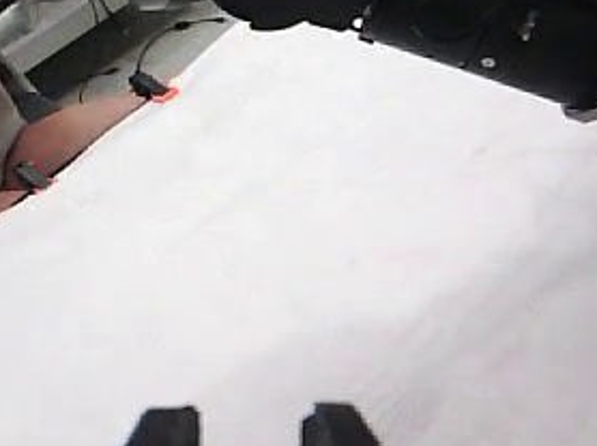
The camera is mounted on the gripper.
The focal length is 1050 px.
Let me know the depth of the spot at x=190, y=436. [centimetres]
11.7 cm.
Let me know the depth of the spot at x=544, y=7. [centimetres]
39.9 cm.
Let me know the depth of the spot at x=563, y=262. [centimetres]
53.7 cm.
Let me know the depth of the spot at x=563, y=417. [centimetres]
46.8 cm.
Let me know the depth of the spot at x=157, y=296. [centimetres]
64.0 cm.
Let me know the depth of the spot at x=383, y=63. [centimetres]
75.1 cm.
